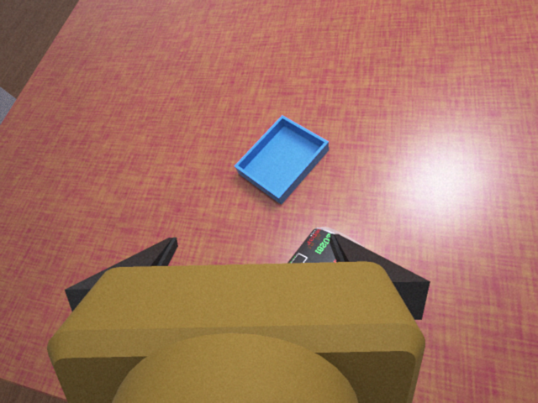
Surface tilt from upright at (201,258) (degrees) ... 90°
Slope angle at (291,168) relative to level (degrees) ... 0°
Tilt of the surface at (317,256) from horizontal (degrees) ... 26°
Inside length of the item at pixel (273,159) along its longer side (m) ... 0.073 m
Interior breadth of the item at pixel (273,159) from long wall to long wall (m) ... 0.057 m
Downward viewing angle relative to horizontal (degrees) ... 63°
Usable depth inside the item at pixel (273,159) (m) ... 0.013 m
